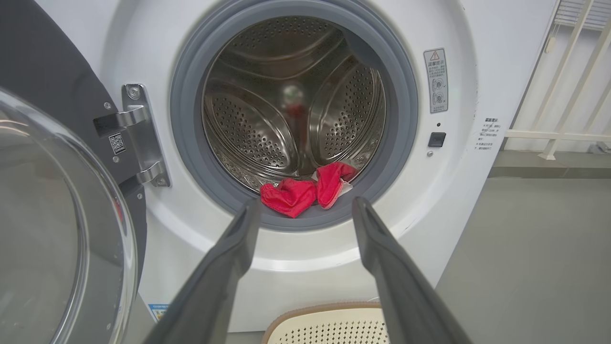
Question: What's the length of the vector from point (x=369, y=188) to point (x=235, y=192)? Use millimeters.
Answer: Around 209 mm

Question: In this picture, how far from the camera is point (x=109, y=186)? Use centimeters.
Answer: Around 15.2 cm

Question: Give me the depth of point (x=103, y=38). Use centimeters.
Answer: Around 22.5 cm

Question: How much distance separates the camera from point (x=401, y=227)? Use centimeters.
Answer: Around 38.5 cm

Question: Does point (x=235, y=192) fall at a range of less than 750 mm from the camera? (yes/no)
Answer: Yes

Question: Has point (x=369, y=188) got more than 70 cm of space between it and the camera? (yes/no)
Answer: No

